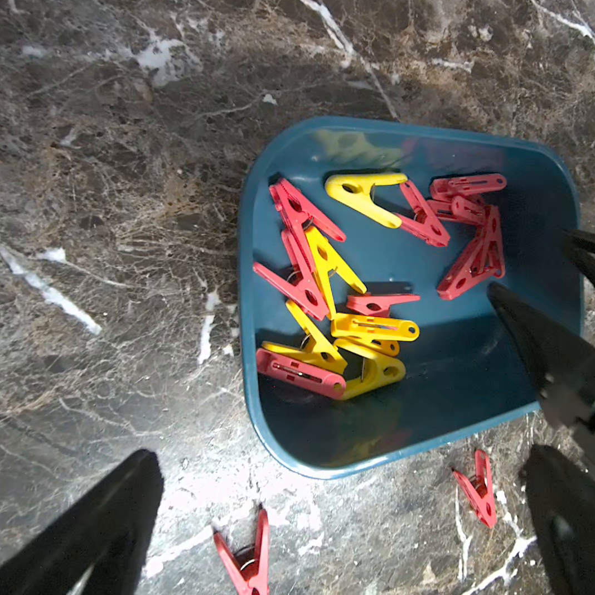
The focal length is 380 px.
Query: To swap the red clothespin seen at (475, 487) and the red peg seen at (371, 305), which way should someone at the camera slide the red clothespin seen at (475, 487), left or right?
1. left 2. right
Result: 1
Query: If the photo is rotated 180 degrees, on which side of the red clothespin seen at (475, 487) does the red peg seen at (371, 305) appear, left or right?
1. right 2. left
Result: 1
